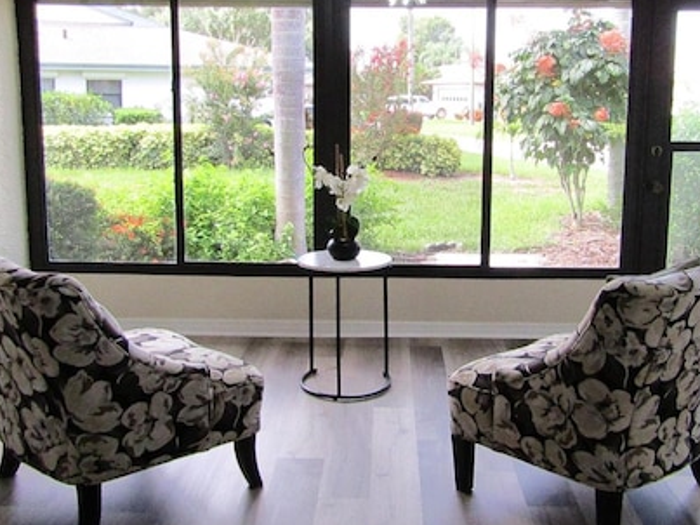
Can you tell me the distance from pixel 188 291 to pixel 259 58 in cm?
152

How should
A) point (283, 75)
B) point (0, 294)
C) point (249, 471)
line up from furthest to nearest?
1. point (283, 75)
2. point (249, 471)
3. point (0, 294)

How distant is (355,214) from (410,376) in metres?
1.11

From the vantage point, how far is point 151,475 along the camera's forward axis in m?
3.00

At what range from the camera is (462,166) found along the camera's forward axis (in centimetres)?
449

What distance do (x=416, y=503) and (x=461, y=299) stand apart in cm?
202

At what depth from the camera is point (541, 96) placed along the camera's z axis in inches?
172

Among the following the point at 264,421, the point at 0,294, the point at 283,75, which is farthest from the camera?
the point at 283,75

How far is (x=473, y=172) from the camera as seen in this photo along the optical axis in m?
4.50

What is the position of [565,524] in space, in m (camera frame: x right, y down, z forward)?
(0.75, 0.91, 2.62)

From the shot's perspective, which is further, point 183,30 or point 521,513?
point 183,30

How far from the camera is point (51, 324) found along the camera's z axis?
2285 millimetres

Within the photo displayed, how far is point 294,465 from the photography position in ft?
10.1

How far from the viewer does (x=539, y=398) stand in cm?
250

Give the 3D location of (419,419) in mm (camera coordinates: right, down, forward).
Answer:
(324, 724, 3470)

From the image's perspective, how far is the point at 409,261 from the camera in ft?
15.2

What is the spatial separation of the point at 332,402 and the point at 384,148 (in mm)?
1631

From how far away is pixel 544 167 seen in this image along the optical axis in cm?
448

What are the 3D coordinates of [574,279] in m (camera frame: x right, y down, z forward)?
(1.40, 0.10, 4.57)

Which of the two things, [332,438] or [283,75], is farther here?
[283,75]

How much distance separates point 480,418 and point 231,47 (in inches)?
111

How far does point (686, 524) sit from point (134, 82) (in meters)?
3.72

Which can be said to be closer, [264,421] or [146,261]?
[264,421]
